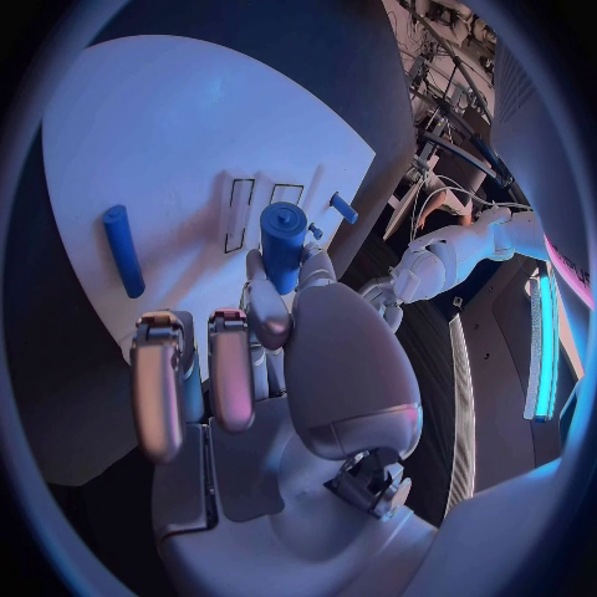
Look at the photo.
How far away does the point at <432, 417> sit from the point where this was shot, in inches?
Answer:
41.3 in
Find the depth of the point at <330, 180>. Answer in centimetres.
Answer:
20.4 cm
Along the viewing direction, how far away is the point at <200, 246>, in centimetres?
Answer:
12.8 cm
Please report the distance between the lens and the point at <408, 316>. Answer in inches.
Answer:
62.1 in
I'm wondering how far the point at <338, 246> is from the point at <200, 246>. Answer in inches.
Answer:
15.7 in
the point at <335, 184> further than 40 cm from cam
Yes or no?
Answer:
no
